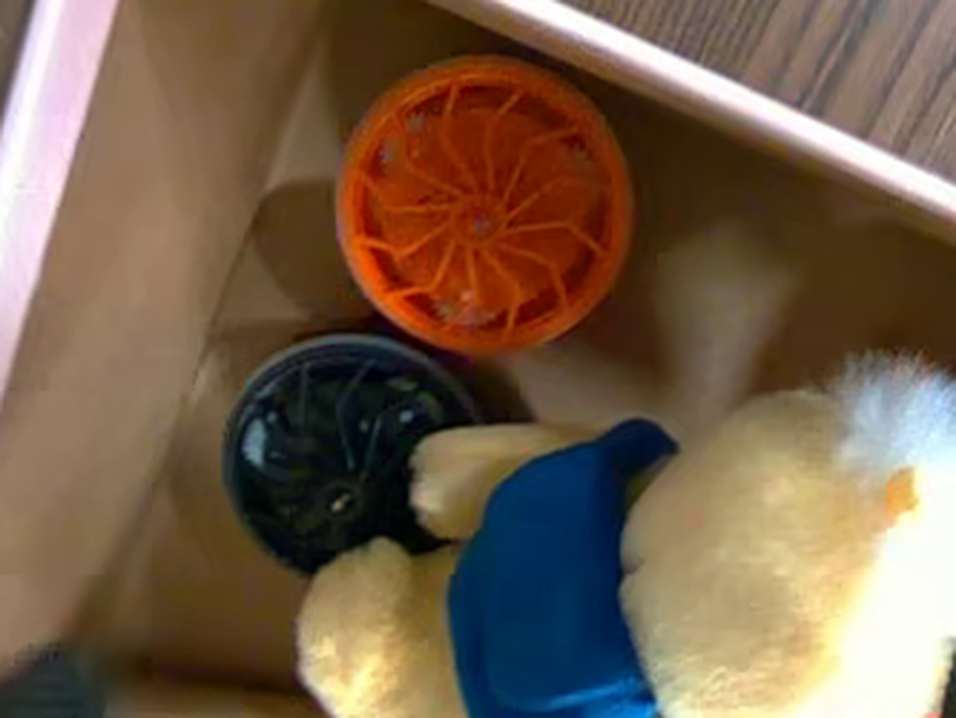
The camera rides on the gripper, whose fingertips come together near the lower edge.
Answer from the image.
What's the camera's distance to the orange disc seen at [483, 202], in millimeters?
168

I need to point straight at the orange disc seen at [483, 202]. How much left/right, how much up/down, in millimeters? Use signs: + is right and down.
(-7, -24)

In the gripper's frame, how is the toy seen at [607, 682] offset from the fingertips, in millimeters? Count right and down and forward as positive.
(12, 23, 23)

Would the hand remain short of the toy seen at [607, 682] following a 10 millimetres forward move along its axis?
yes

